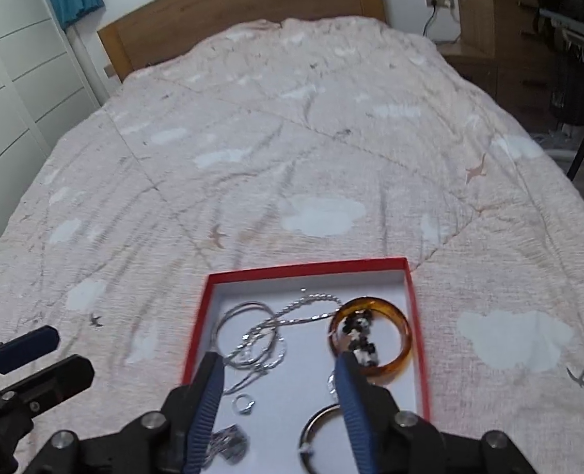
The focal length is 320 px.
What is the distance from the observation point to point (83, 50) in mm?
1455

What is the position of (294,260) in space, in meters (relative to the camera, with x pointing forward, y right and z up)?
(0.351, 0.003, -0.026)

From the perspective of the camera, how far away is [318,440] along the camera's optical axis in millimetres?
215

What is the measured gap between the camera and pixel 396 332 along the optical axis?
0.266 metres

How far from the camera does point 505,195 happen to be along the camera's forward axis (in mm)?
335

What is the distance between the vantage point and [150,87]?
116.4cm

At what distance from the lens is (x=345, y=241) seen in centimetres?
35.4

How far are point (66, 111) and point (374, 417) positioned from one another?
6.745 ft

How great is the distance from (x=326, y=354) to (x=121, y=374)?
228 mm

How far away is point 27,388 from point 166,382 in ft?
0.666

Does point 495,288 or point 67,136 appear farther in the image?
point 67,136

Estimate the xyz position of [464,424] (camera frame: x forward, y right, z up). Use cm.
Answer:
(19.0, 13.9, -14.2)

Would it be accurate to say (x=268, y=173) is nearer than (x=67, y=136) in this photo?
Yes

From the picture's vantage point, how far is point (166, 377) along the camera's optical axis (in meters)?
0.281

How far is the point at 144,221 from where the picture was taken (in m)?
0.480

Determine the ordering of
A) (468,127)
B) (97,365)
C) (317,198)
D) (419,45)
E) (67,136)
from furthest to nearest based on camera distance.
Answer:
(67,136), (419,45), (468,127), (317,198), (97,365)

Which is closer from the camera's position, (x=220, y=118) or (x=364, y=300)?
(x=364, y=300)

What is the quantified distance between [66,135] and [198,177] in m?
1.078

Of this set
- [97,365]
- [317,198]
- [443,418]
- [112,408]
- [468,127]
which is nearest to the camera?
[443,418]

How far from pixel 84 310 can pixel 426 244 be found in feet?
1.486

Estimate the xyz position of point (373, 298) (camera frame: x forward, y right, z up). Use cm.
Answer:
(27.8, 7.4, -5.4)

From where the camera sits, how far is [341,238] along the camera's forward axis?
1.175 feet

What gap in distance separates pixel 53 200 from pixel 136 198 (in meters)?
0.401
